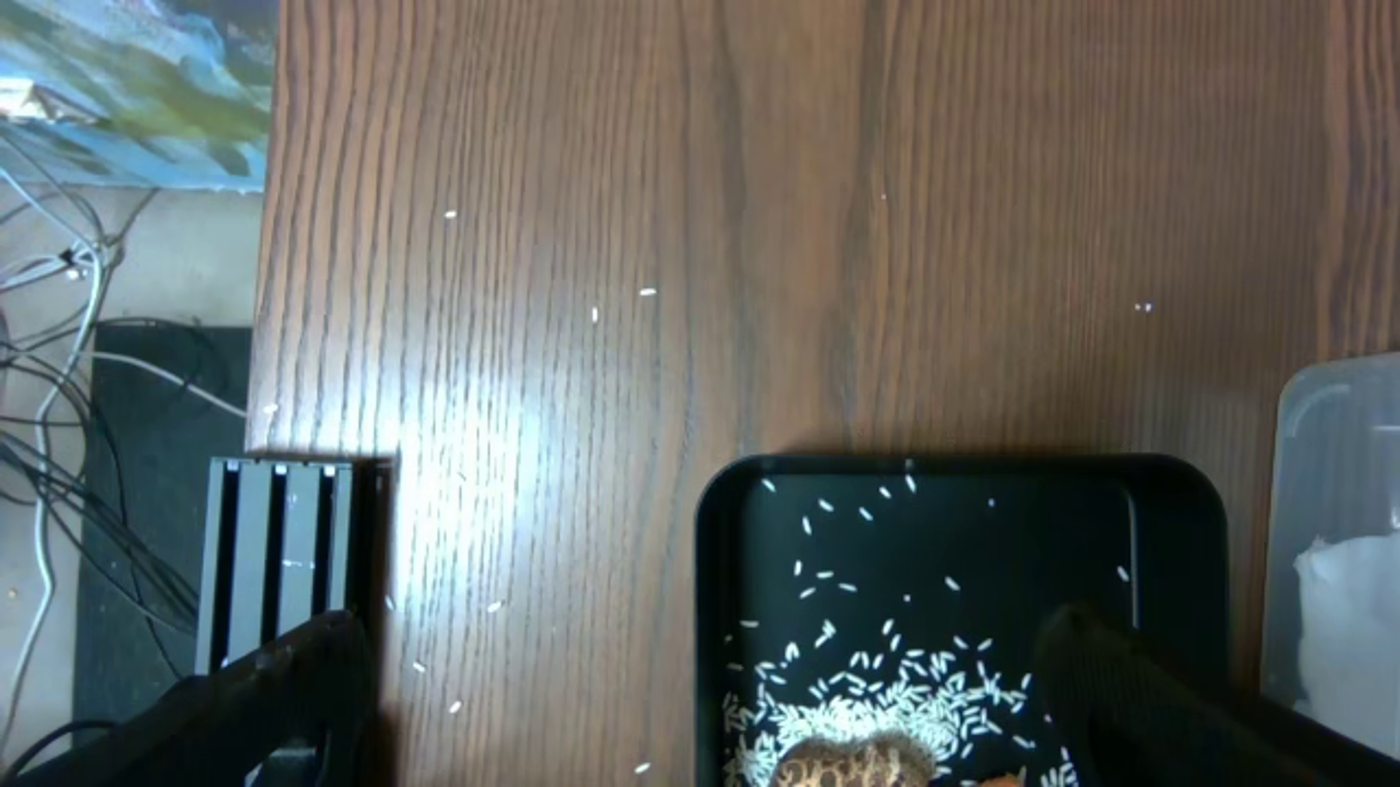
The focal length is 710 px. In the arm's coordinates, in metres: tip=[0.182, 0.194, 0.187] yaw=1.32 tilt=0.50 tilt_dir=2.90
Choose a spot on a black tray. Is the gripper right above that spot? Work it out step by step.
Black tray: pixel (1018, 525)
Going straight down, the gripper lands at: (704, 508)
Error right in the image ≈ 0.126 m
Error up in the image ≈ -0.009 m
Image right, in the arm's axes = (cos(yaw), sin(yaw)) = (cos(1.32), sin(1.32)) = (0.248, 0.969)
Image up, in the arm's axes = (-sin(yaw), cos(yaw)) = (-0.969, 0.248)
Move = error right * image right + error up * image up = 0.126 * (0.248, 0.969) + (-0.009) * (-0.969, 0.248) = (0.040, 0.120) m
Target = tip + move = (0.182, 0.194) + (0.040, 0.120) = (0.222, 0.314) m
Length of the move = sqrt(0.040^2 + 0.120^2) = 0.126 m
Lined up (within 0.02 m)? 0.126 >= 0.02, so no
